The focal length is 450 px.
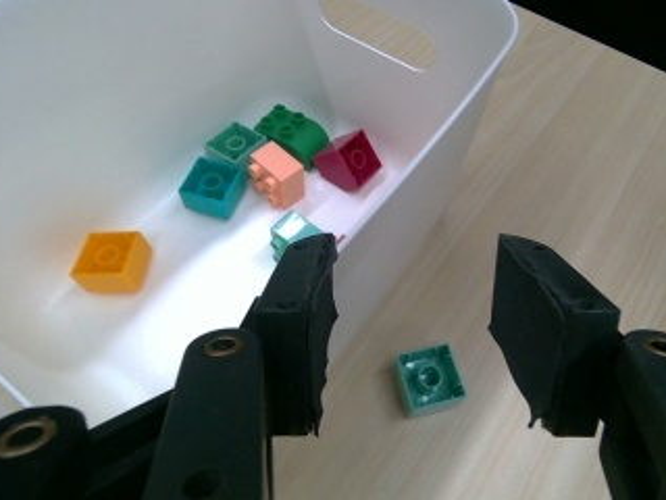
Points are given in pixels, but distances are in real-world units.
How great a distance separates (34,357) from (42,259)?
0.057 metres

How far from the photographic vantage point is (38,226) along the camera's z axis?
26.0cm

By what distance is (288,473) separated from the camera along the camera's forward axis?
0.783 feet

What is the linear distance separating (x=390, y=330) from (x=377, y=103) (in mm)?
154

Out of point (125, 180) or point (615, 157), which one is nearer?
point (125, 180)

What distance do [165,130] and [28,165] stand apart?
0.082 m

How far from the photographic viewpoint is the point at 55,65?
8.98 inches

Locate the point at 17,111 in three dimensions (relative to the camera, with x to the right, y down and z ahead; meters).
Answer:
(-0.146, -0.065, 0.225)

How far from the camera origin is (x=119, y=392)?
9.95 inches

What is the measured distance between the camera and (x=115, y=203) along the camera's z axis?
298 mm

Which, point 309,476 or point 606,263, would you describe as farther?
point 606,263

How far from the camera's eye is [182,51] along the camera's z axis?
0.916 feet

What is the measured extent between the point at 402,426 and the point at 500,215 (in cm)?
16.7

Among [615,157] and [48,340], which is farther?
[615,157]

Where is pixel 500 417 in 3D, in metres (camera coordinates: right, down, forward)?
(0.096, 0.096, 0.250)

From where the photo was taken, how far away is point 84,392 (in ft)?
0.797

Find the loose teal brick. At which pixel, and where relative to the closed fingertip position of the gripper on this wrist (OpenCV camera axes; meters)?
(431,378), offset (0.036, 0.065, 0.140)

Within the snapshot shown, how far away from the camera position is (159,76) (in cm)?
27.6
